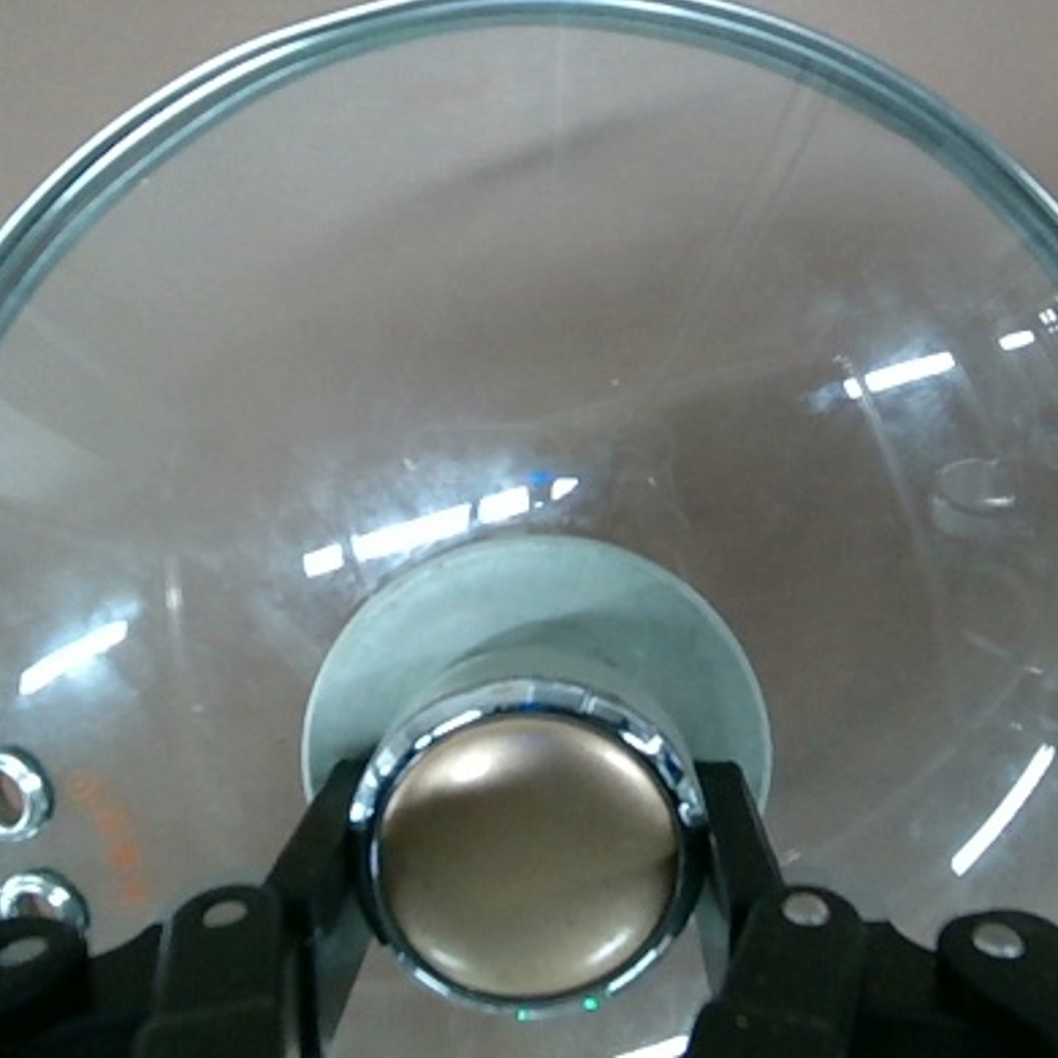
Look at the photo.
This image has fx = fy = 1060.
how wide would u say the tan knob is
Report lengths in cm. Just the number. 3.7
how far is it the lid at pixel 174,421 to the tan knob at pixel 524,834
Report lengths in cm. Just the number. 10.5
